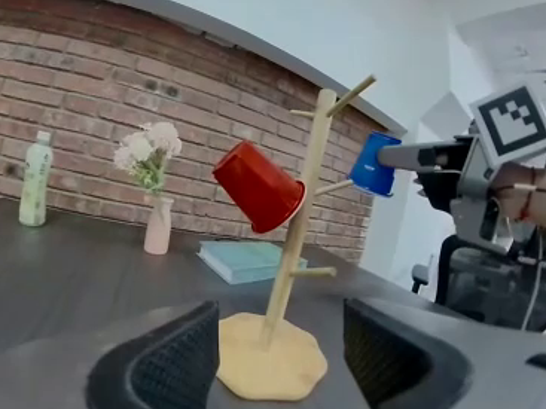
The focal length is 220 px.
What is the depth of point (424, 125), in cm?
103.1
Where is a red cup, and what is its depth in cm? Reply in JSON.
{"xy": [255, 183], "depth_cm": 20.2}
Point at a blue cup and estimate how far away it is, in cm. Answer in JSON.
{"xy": [374, 177], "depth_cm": 26.9}
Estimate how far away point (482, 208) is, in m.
0.174
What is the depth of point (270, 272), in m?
0.510
